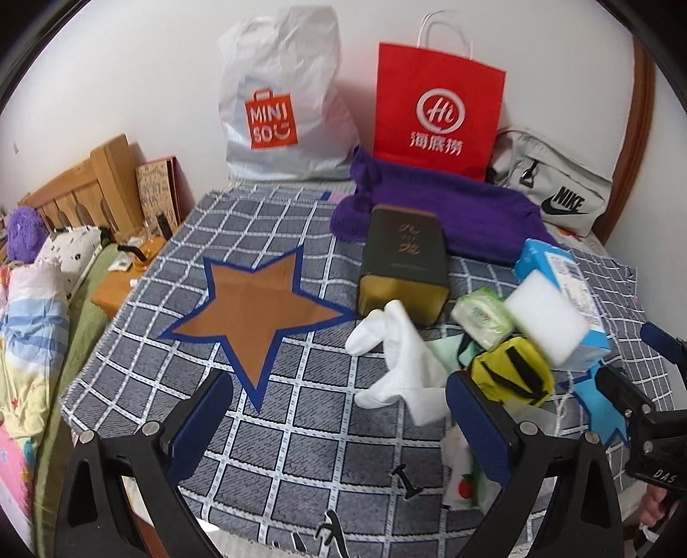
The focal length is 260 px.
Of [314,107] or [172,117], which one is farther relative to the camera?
[172,117]

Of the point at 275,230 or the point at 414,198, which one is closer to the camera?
the point at 275,230

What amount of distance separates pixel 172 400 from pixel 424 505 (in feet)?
0.729

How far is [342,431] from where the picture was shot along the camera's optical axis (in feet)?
0.605

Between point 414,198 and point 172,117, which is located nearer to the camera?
point 414,198

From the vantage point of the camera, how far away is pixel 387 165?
438mm

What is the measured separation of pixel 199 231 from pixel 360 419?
1.084 ft

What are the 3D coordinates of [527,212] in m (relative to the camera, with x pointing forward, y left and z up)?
(0.382, -0.352, 0.161)

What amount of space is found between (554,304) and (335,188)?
14.74 inches

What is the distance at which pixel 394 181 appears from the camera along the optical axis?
44.5 centimetres

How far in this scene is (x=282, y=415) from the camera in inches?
7.50

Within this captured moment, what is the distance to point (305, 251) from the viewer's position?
0.319 m

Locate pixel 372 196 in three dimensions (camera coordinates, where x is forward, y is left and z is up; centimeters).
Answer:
(40.8, -5.4, 16.7)

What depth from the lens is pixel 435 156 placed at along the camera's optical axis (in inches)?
16.37

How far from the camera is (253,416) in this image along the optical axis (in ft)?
0.619

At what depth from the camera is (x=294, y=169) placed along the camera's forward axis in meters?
0.412

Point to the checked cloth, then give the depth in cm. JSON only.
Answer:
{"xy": [266, 434], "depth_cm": 18.0}

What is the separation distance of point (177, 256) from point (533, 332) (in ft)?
1.339

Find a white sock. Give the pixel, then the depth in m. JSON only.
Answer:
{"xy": [399, 365], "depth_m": 0.156}

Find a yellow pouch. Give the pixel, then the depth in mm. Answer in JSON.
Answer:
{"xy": [511, 369], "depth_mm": 200}
